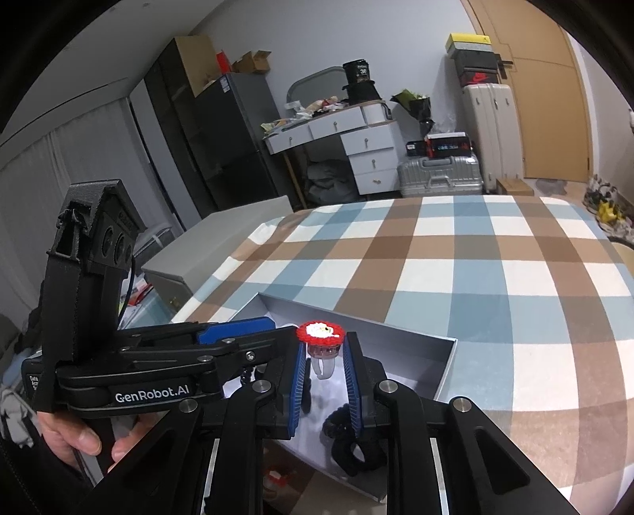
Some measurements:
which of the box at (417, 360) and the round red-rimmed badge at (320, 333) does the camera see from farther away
The box.
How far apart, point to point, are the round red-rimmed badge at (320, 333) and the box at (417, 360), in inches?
3.2 inches.
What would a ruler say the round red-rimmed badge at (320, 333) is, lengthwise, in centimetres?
2.3 centimetres.
